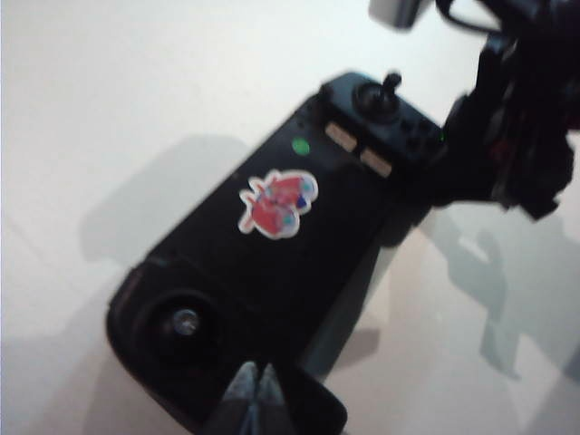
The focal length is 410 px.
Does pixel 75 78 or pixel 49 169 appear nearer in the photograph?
pixel 49 169

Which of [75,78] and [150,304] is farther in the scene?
[75,78]

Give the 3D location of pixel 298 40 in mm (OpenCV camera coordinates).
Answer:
(1, -129, 299)

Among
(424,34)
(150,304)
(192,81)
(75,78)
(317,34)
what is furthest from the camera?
(424,34)

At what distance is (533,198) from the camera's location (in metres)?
0.151

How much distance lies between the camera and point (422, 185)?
23.4 centimetres

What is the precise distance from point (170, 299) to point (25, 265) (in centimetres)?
7.2

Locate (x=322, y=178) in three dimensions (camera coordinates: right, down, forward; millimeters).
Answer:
(13, -21, 215)

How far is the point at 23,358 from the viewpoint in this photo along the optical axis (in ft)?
0.531

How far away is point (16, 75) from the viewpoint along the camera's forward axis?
211 millimetres

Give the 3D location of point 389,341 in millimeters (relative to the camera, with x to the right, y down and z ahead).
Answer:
(49, 66, 223)

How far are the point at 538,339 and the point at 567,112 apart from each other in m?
0.152

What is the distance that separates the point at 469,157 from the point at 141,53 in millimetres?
195

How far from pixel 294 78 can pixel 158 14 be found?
0.313 feet

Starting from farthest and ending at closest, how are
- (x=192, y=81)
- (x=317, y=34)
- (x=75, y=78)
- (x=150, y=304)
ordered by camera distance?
(x=317, y=34) > (x=192, y=81) > (x=75, y=78) > (x=150, y=304)

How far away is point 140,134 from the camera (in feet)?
0.730

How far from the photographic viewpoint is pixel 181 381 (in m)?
0.142

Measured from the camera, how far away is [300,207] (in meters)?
0.202

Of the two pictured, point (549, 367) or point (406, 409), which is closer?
point (406, 409)

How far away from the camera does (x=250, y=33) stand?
0.284m

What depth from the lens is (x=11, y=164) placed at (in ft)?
0.626

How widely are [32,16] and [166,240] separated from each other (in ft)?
0.537

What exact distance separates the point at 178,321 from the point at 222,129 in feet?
0.426
